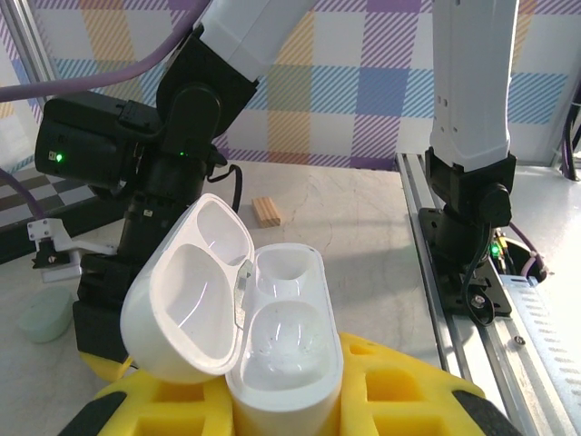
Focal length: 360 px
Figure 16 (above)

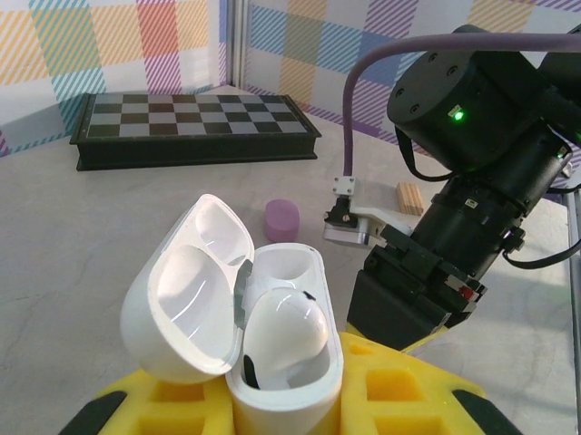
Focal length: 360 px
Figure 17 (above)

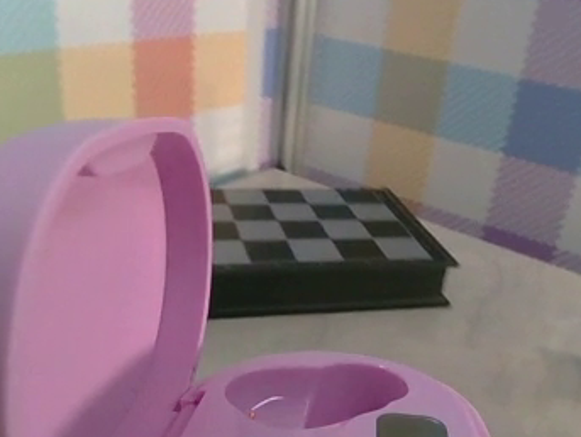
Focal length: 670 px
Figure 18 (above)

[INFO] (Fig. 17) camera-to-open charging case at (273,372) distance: 2.4 in
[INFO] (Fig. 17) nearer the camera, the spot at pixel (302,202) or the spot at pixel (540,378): the spot at pixel (540,378)
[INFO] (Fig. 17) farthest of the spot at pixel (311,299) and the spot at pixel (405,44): the spot at pixel (405,44)
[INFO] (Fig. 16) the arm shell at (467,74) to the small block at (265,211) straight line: 12.1 in
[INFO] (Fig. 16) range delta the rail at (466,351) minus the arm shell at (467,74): 1.9 in
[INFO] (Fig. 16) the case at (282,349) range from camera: 2.6 in
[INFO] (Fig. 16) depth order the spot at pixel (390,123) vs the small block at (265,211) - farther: the spot at pixel (390,123)
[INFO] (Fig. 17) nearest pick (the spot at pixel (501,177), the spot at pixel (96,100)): the spot at pixel (501,177)
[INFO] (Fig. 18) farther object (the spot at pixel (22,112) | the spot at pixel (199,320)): the spot at pixel (22,112)
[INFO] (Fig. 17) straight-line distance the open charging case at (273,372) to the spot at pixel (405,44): 7.1 in
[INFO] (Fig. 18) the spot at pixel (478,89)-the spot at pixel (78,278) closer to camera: the spot at pixel (78,278)
